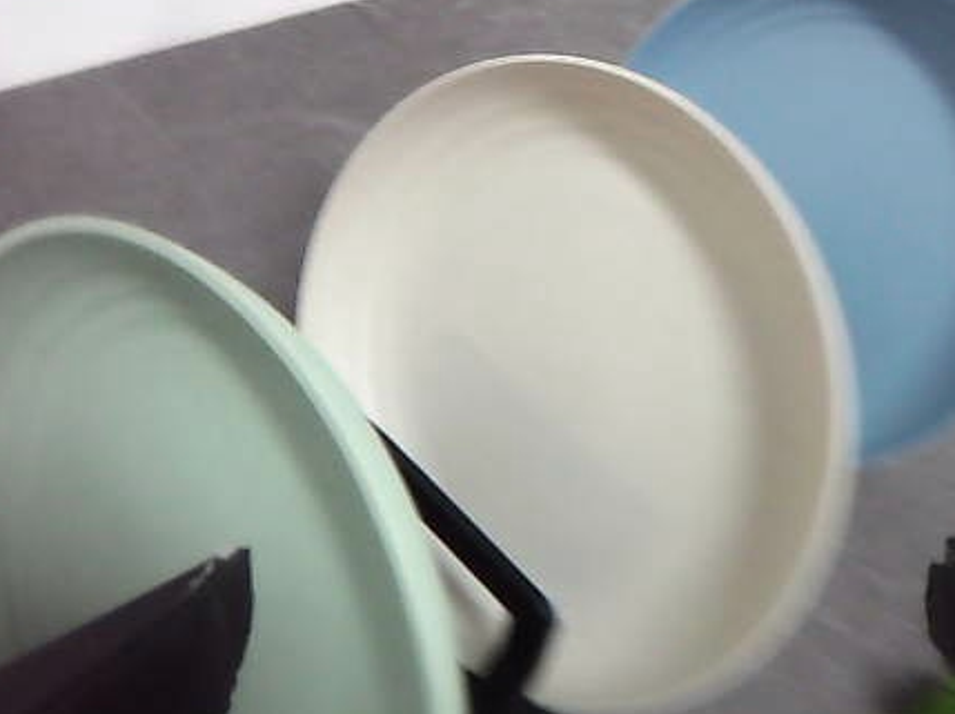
The side-to-side move that centers the gripper on the green plate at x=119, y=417 is 4.8in left.
Only counting the approach direction, the green plate is forward of the fingertip plane by 4.9in.
